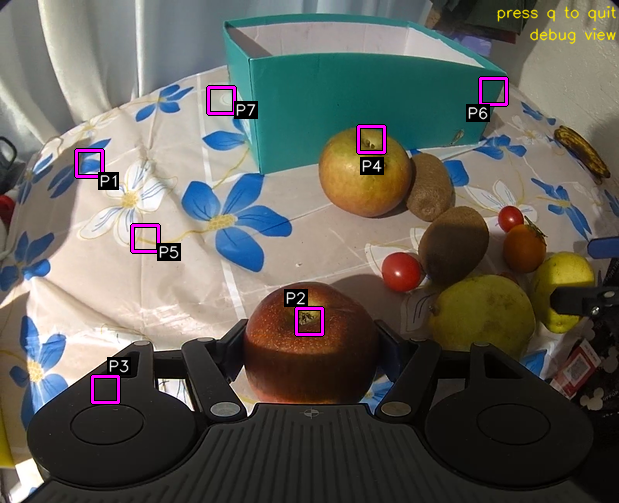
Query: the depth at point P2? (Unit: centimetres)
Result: 10.9 centimeters
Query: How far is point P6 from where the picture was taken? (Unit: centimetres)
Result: 23.7 centimeters
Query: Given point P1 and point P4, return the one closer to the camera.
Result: point P4
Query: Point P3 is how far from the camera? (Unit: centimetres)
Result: 5.8 centimeters
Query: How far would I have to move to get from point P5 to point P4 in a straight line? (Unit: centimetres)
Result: 19.5 centimeters
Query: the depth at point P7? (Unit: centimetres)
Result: 33.4 centimeters
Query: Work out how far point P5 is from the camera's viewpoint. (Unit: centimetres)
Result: 20.8 centimeters
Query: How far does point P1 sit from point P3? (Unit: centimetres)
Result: 33.4 centimeters
